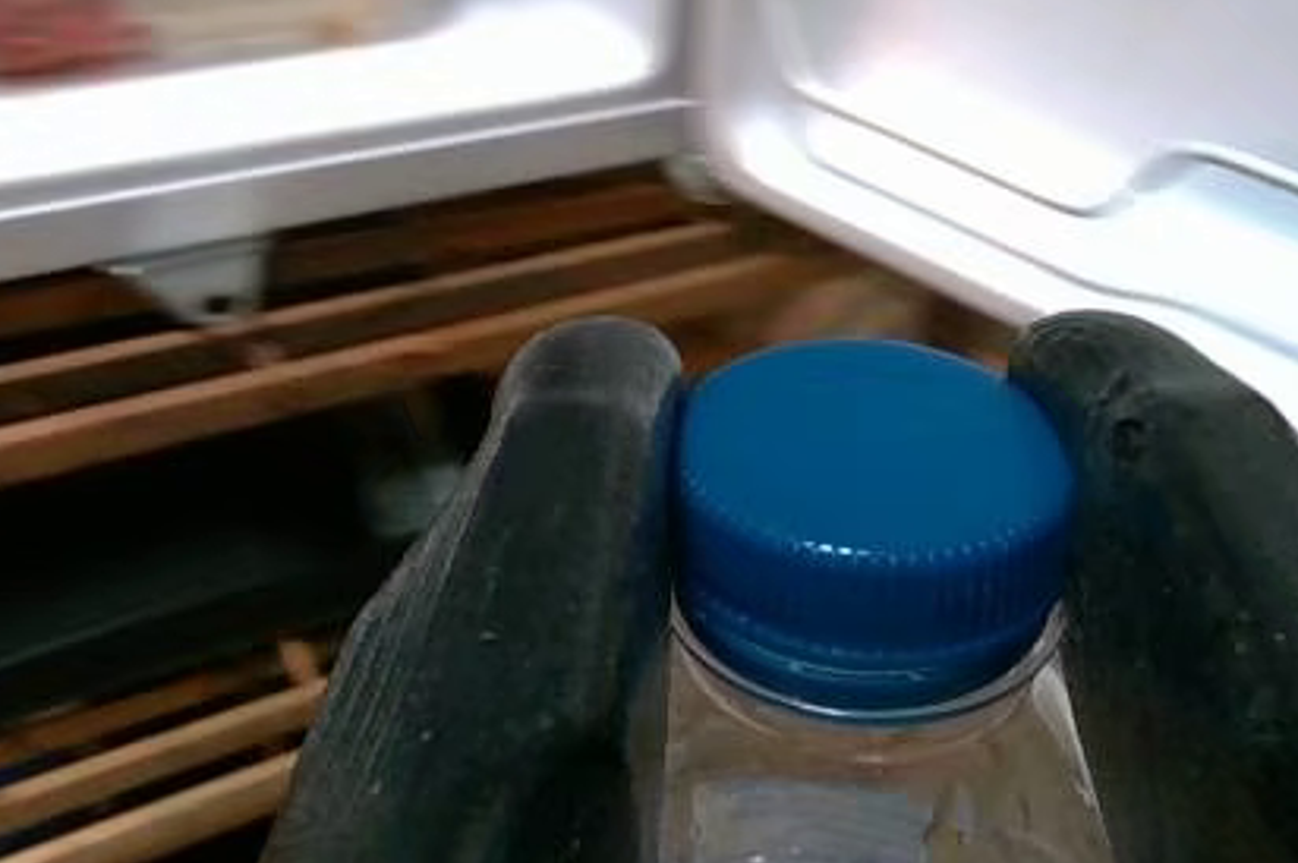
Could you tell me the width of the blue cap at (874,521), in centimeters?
2.5 centimeters or so.
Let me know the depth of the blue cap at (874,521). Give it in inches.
Approximately 3.1 inches.
